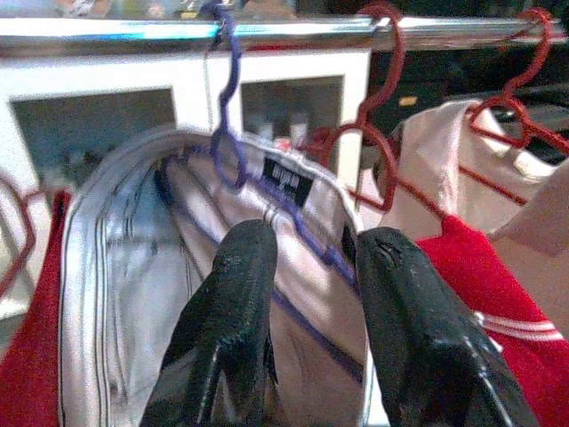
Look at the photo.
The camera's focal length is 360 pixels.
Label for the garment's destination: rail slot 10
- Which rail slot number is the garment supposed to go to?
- Rail slot 10
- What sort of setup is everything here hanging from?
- Everything is hanging from a shiny metal rail.
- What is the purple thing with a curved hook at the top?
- It is a clothes hanger.
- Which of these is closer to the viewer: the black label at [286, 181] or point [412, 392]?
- Looks like point [412, 392].
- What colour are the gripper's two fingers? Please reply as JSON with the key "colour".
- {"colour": "black"}
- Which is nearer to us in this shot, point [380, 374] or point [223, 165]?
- It's point [380, 374].
